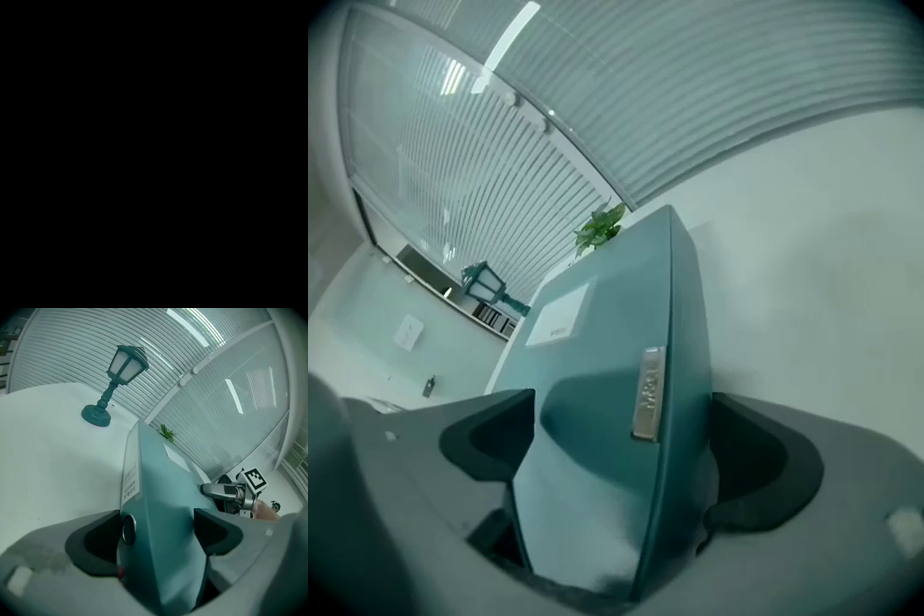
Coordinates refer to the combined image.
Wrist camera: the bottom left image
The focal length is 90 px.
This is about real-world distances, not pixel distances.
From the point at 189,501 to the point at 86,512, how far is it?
0.421ft

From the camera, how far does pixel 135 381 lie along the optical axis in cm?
33.9

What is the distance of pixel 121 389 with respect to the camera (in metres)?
0.351

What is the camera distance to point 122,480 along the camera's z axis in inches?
5.60

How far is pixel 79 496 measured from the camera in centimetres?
8.3

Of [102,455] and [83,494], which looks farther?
[102,455]

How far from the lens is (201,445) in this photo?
2.106ft

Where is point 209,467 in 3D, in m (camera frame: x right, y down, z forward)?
(0.560, 0.050, 0.829)

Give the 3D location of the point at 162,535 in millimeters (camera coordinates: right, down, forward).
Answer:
(8, 65, 66)

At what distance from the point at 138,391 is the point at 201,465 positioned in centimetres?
76.9

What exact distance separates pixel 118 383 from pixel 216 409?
0.588 metres

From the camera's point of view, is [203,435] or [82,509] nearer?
[82,509]

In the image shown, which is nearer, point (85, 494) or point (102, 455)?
point (85, 494)

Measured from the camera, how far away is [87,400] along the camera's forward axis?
0.223 m

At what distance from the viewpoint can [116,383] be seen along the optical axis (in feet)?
0.478

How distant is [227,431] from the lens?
0.569m

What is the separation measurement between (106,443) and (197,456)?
0.708 meters

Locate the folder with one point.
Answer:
(159, 506)
